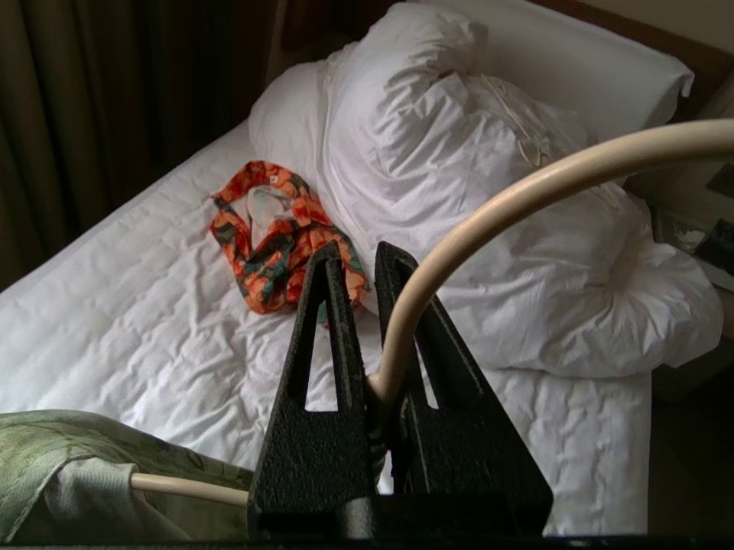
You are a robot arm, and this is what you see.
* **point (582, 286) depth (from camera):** 94.2cm
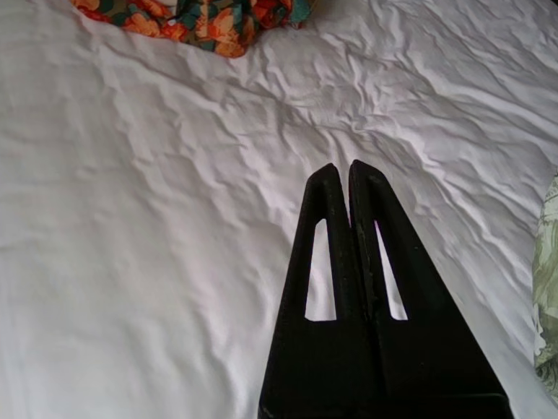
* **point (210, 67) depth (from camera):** 71.3cm
